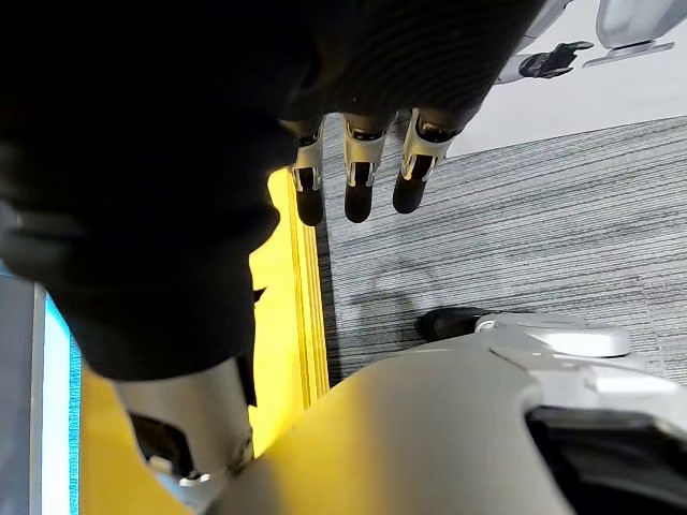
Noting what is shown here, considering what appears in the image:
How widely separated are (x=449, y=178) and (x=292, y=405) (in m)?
0.45

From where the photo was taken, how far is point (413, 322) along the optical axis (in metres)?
0.56

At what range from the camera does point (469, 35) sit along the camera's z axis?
0.193 ft

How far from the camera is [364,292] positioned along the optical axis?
60.4cm

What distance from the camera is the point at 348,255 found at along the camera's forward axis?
24.53 inches

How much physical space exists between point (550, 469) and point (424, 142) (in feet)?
0.35

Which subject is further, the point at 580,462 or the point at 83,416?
the point at 83,416

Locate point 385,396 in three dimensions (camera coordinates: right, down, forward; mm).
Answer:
(14, 35, 89)

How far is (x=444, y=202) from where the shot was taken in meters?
0.56

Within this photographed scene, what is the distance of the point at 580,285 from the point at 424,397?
20.30 inches

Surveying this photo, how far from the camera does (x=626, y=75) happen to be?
0.39 metres

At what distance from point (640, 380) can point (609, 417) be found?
0.202ft

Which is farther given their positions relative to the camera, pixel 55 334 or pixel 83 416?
pixel 55 334

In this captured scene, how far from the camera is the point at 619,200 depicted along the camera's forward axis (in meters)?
0.47

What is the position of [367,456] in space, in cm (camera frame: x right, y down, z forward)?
(0.7, 4.1, 7.0)

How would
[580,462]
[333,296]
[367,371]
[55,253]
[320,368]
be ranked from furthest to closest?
[333,296], [320,368], [367,371], [580,462], [55,253]

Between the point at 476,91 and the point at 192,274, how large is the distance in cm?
7.2

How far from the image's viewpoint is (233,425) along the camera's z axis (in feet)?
0.23

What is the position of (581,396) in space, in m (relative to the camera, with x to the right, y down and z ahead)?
(0.064, 0.032, 0.083)

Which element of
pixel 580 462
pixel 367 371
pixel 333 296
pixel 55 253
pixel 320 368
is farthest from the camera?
pixel 333 296

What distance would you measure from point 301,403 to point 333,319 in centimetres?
22.1

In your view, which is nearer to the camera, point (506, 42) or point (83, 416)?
point (506, 42)

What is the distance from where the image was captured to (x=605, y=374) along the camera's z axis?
124 mm
